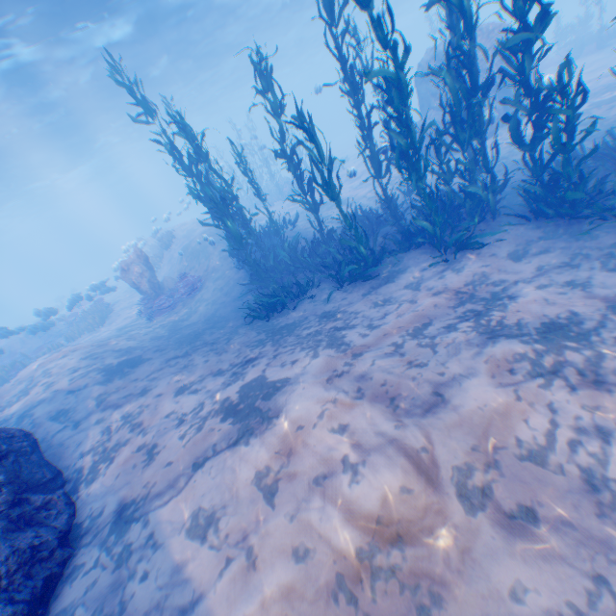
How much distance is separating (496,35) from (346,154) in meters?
21.2

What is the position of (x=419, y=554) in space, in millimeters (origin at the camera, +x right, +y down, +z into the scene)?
(1070, 2377, 2965)

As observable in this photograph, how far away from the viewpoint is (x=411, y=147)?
6.96 m

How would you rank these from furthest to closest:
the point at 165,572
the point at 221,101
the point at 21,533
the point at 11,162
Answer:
1. the point at 221,101
2. the point at 11,162
3. the point at 21,533
4. the point at 165,572

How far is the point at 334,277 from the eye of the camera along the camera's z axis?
8.80 m

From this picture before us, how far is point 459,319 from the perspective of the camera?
545 centimetres

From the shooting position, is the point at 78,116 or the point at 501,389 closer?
the point at 501,389

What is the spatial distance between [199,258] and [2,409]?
9429 mm

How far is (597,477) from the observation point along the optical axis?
309cm

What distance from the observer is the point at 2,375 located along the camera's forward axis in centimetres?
1475

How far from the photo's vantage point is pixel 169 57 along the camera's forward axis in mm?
23266

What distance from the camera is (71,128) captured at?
2655cm

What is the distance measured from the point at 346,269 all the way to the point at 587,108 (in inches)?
498

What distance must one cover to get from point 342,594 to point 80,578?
3238 mm

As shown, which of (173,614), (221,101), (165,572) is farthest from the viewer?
(221,101)

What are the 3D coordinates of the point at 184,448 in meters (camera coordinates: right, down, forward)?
(-1.87, 2.12, 4.67)

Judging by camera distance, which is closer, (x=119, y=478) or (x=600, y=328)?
(x=600, y=328)

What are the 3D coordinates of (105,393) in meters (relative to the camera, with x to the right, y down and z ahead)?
(-4.70, 1.97, 7.14)

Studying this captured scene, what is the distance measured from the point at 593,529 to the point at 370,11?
330 inches

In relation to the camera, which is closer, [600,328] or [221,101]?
[600,328]

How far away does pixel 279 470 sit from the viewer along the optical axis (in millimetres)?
3738

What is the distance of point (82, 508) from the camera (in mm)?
4711

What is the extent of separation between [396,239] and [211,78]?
116ft
